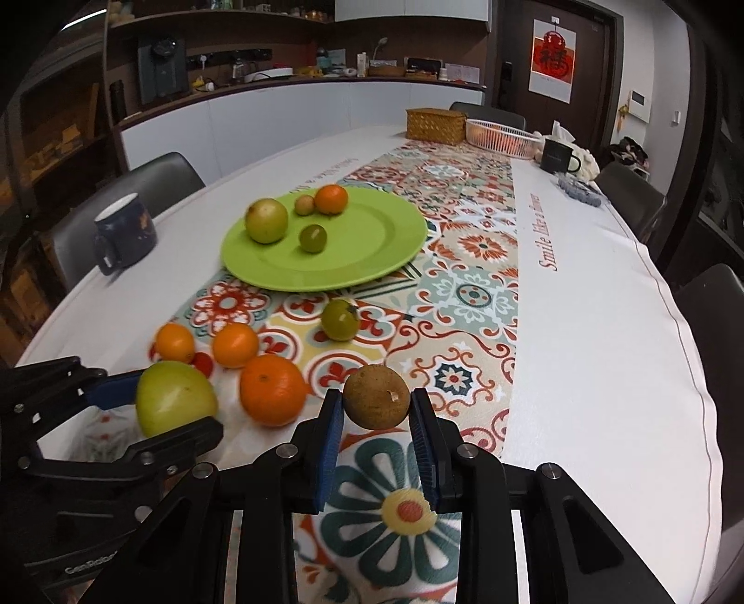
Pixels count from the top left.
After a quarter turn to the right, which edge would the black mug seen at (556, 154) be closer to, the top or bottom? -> Bottom
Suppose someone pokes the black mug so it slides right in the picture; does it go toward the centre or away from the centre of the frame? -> Away from the centre
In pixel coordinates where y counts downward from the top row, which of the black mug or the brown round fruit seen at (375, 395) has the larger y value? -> The brown round fruit
